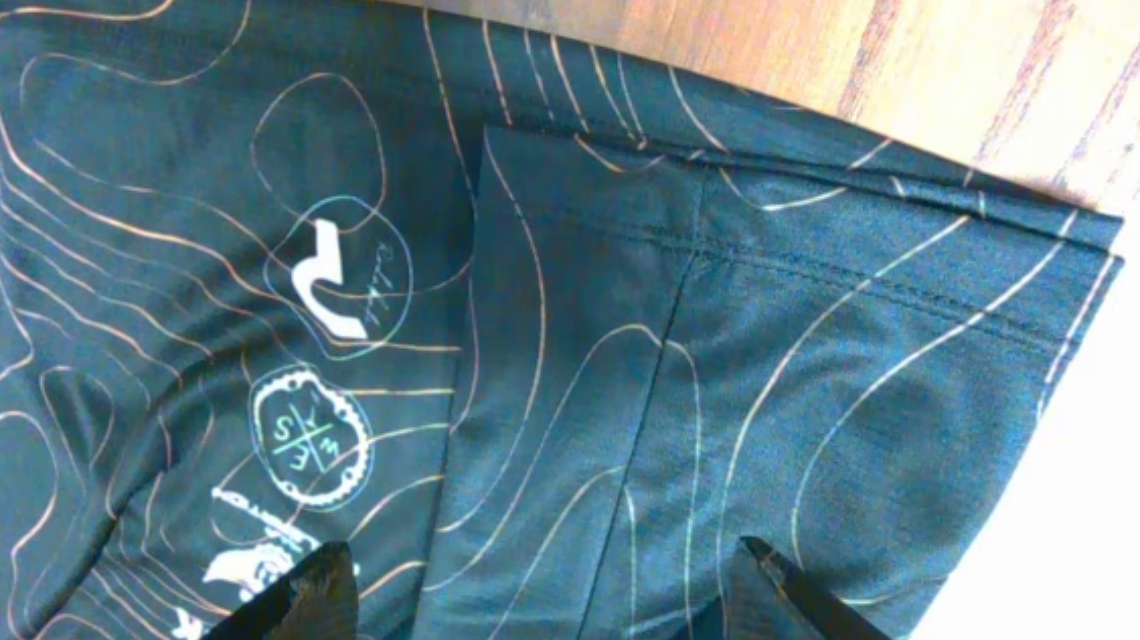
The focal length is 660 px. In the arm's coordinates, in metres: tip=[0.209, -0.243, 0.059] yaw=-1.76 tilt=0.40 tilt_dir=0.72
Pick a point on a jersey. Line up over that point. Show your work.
Jersey: at (142, 231)
Where the gripper would land: (631, 444)
Offset right in the image ≈ -0.153 m
Offset up in the image ≈ 0.050 m
Image right, in the arm's axes = (cos(yaw), sin(yaw)) = (cos(-1.76), sin(-1.76)) = (-0.188, -0.982)
Image up, in the arm's axes = (-sin(yaw), cos(yaw)) = (0.982, -0.188)
Move = offset right × image right + offset up × image up = -0.153 × (-0.188, -0.982) + 0.050 × (0.982, -0.188) = (0.078, 0.141) m
New position = tip + move = (0.209, -0.243) + (0.078, 0.141) = (0.287, -0.102) m
Distance to move = √(0.078² + 0.141²) = 0.161 m
Lined up before moving (within 0.02 m)? 0.161 ≥ 0.02, so no
